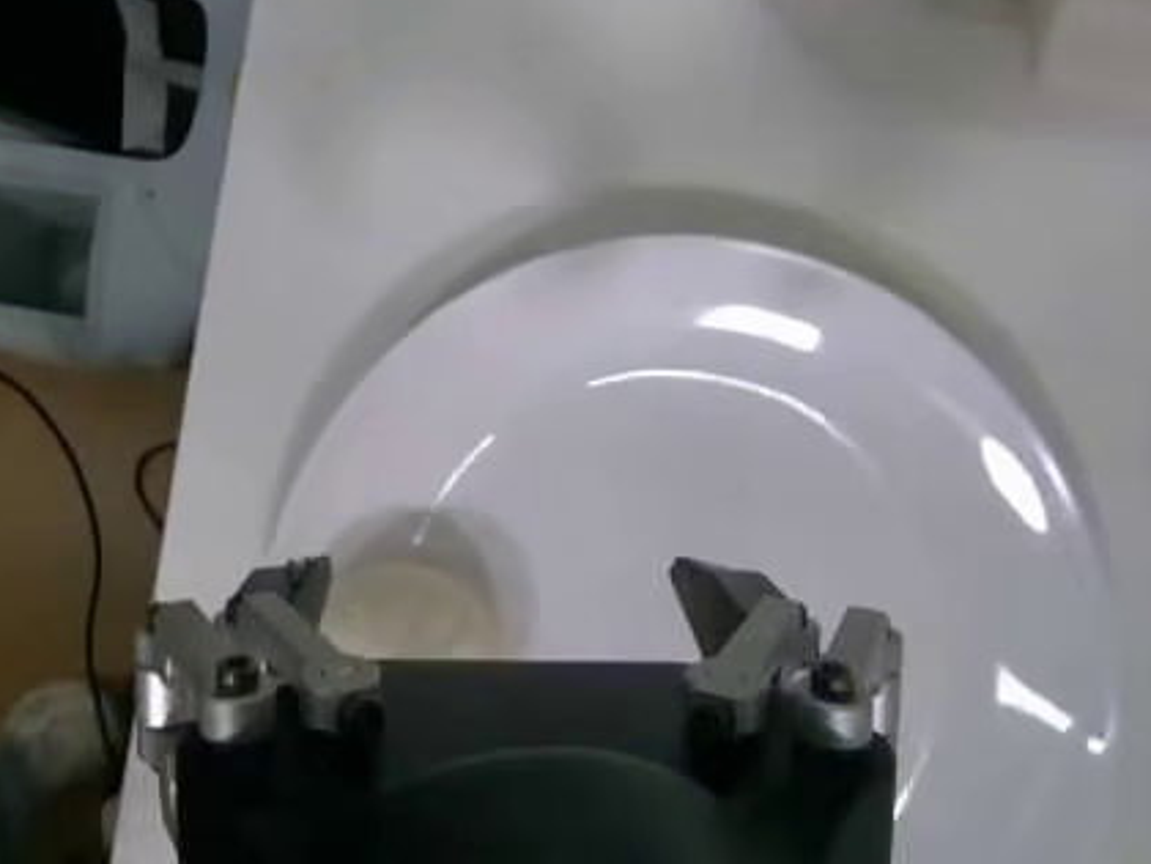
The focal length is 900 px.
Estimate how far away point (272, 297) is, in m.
0.37
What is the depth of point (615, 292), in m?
0.34
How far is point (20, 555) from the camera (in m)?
1.16
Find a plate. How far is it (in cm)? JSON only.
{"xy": [675, 396], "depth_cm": 35.1}
